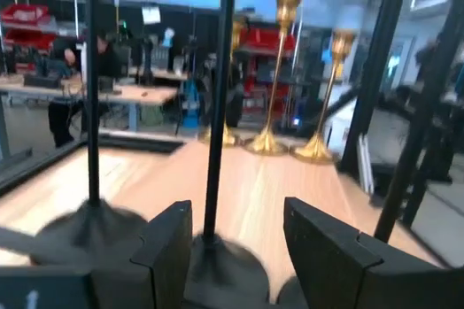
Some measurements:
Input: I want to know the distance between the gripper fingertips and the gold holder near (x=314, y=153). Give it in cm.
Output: 30.1 cm
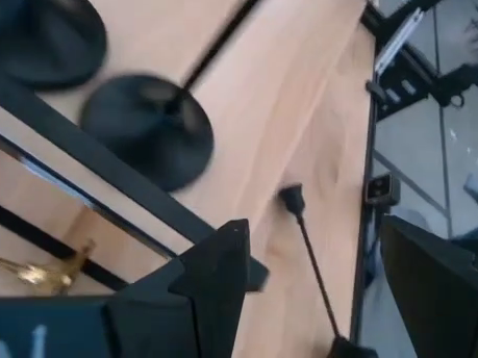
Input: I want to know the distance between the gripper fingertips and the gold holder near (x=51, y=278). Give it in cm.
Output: 21.1 cm
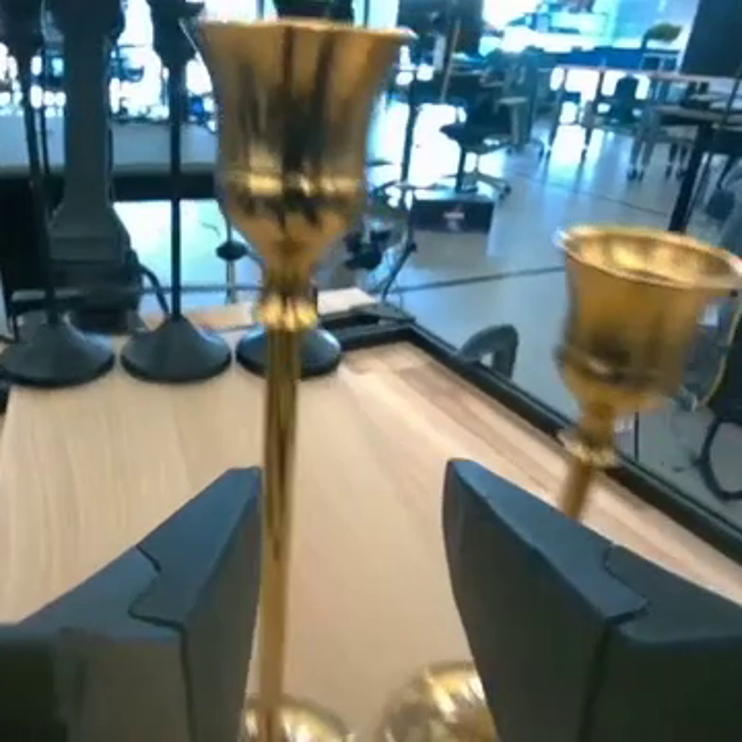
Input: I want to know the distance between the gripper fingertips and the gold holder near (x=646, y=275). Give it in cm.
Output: 7.0 cm
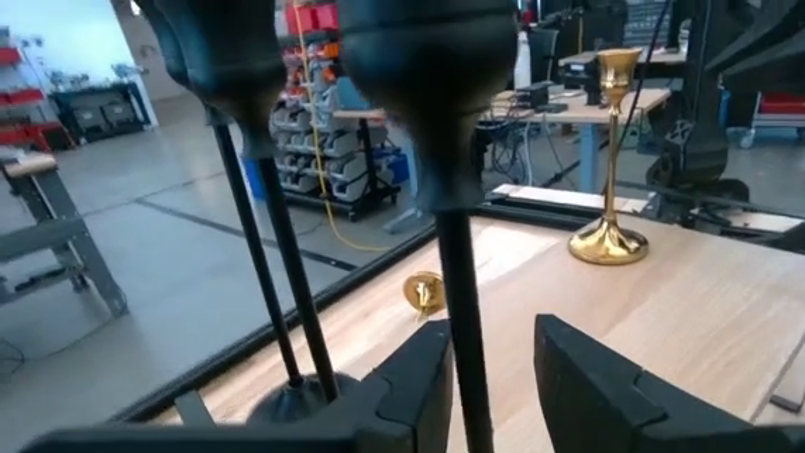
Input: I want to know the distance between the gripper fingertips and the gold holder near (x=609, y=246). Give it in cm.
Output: 30.3 cm
